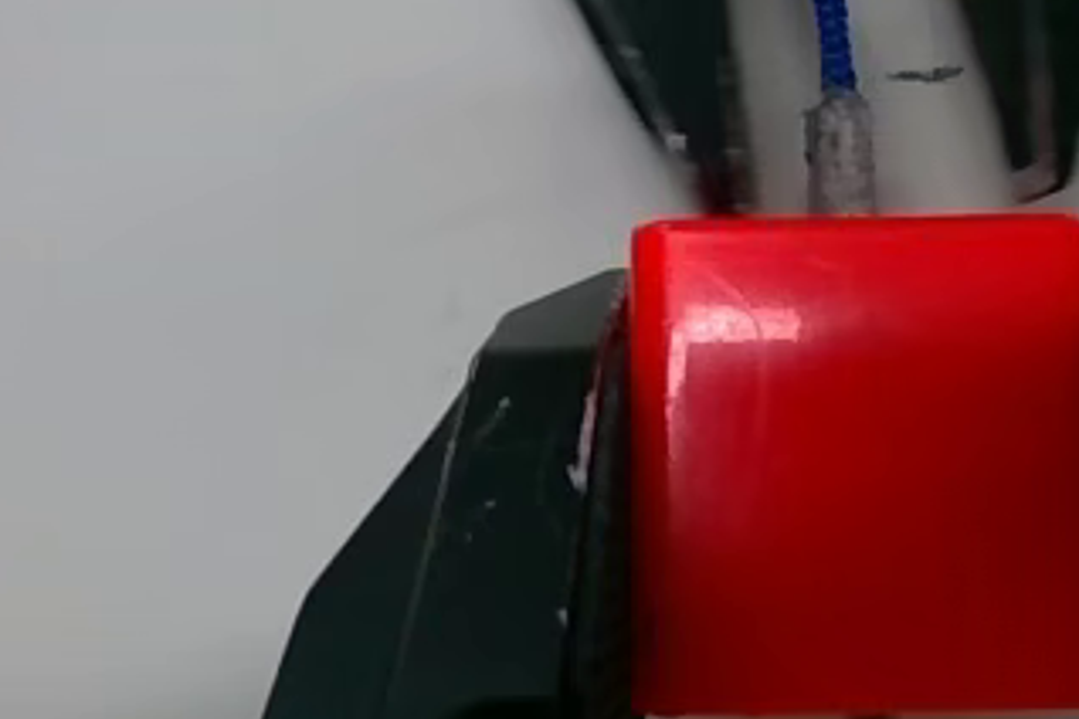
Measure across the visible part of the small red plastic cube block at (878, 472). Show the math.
Actual size ≈ 2.9 cm
Edge pixels: (874, 219), (882, 714)
Apparent size = sqrt((882 - 874)^2 + (714 - 219)^2) = 495 px
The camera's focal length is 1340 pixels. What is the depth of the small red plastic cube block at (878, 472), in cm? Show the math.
Distance = focal length * actual size / apparent size = 1340 * 2.9 / 495 = 7.9 cm
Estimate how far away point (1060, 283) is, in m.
0.08
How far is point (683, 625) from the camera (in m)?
0.08
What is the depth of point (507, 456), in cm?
6.9
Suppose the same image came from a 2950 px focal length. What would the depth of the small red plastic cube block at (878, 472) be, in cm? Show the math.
Distance = focal length * actual size / apparent size = 2950 * 2.9 / 495 = 17.3 cm
